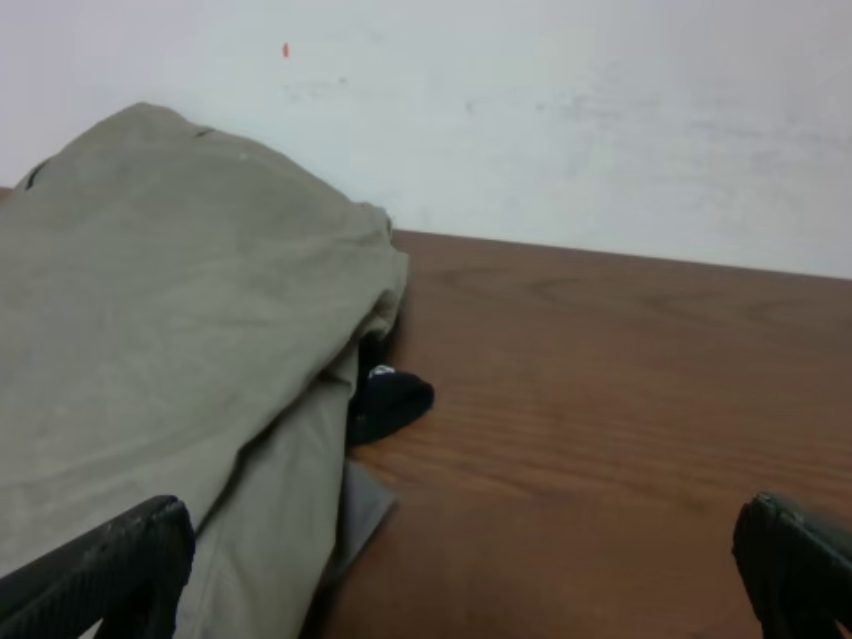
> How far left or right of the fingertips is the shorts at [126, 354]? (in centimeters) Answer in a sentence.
Relative to the jaws, the side-to-side position of the shorts at [126, 354] is 15.9 cm to the left.
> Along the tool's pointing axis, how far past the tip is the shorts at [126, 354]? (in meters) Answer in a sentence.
Only counting the approach direction, the shorts at [126, 354] is forward of the fingertip plane by 0.161 m.
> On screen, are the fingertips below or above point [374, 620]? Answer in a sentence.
The fingertips appear above point [374, 620] in the image.
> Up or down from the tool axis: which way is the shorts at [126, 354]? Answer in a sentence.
In the end effector's frame, pointing straight at the shorts at [126, 354] requires the gripper to move down.
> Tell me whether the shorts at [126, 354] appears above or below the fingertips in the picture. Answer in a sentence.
In the picture, the shorts at [126, 354] is above the fingertips.
